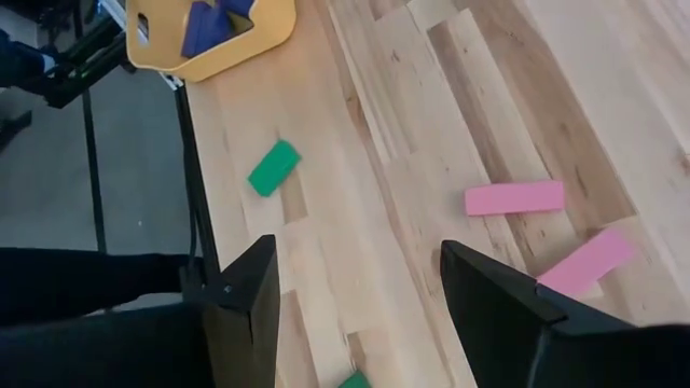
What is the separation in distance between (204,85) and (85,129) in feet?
7.078

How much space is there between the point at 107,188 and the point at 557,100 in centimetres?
223.7

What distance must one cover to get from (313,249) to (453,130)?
0.604 feet

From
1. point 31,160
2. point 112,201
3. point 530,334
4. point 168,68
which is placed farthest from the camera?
point 31,160

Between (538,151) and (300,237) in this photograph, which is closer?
(538,151)

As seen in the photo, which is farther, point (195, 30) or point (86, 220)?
point (86, 220)

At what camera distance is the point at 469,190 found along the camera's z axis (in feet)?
0.989

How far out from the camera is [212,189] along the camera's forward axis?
0.438 m

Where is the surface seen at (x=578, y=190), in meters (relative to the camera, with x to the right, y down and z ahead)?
(0.182, -0.004, 0.279)

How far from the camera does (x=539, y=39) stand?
305mm

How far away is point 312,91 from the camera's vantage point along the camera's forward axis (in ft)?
1.301

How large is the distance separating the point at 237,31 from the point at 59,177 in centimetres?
236.1

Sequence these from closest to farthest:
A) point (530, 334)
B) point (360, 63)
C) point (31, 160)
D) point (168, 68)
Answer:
point (530, 334) < point (360, 63) < point (168, 68) < point (31, 160)

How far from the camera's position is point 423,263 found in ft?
1.055

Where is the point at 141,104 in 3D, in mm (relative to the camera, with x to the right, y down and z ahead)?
(-1147, -496, 1895)

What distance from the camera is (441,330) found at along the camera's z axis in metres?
0.307

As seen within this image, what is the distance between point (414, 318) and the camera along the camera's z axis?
0.318 metres

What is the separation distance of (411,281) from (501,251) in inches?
3.31

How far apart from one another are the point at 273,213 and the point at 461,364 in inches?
9.51

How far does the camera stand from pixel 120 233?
5.966 ft

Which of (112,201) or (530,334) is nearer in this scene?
(530,334)

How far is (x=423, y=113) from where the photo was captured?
34.0cm

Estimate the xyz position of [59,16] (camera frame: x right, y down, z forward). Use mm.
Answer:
(-1993, -1215, 2364)
